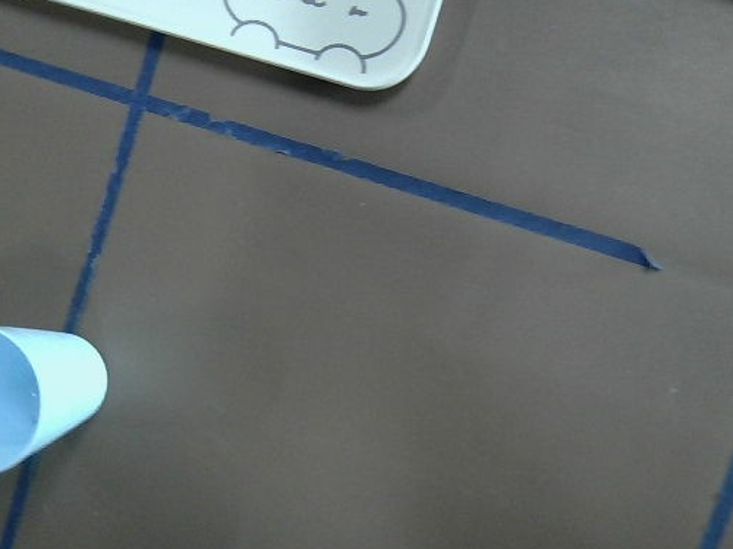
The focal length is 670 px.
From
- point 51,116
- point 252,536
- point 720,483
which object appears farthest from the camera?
point 51,116

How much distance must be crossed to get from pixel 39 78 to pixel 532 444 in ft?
1.235

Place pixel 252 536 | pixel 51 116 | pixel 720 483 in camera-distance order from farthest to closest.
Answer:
pixel 51 116 > pixel 252 536 > pixel 720 483

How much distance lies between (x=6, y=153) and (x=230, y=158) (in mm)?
150

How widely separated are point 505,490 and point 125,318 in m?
0.251

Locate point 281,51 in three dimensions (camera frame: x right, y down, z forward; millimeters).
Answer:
(-51, -132, 401)

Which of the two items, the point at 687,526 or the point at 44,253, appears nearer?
the point at 687,526

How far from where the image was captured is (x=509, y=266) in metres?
0.381

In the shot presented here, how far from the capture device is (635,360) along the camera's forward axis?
37.0cm

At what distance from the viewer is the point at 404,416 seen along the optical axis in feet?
1.269

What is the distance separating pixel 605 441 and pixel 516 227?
0.423 feet

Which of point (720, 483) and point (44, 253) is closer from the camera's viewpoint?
point (720, 483)

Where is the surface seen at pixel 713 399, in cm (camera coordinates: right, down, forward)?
(18.8, 6.8, 36.3)

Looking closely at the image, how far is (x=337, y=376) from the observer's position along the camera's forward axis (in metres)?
0.393

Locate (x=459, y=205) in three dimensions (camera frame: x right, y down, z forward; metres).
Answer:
(0.053, -0.039, 0.386)

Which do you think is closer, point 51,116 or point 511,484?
point 511,484

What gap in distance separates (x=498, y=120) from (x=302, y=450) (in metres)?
0.223

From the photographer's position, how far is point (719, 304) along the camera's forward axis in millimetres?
364

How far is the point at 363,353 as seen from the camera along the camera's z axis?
0.391 metres

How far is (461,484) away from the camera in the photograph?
0.381 meters

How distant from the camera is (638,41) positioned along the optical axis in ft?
1.227

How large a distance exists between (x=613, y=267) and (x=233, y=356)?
22.6 centimetres

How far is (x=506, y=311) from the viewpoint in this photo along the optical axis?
38.0 centimetres
